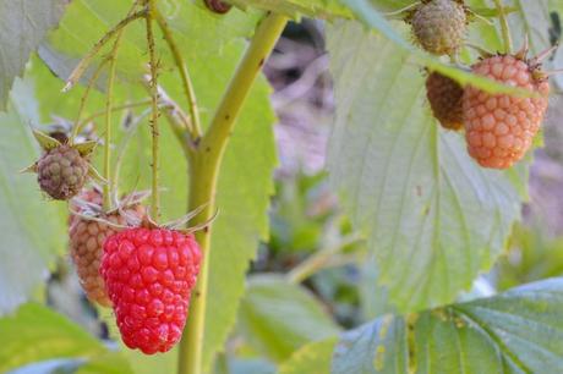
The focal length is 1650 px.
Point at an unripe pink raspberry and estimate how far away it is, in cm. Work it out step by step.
Pixel: (504, 111)
Edge pixels: (488, 166), (519, 59)
Size in pixels = √((519 - 488)² + (166 - 59)²) = 111 px
Real size ≈ 2.1 cm
Depth = focal length · real size / size in pixels = 1650 · 2.1 / 111 = 31.2 cm
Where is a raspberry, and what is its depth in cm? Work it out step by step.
Pixel: (151, 285)
Edge pixels: (151, 229), (151, 353)
Size in pixels = 353 - 229 = 124 px
Real size ≈ 2.4 cm
Depth = focal length · real size / size in pixels = 1650 · 2.4 / 124 = 31.9 cm
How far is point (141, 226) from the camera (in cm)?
32.2
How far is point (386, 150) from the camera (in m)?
0.403
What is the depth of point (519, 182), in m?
0.415
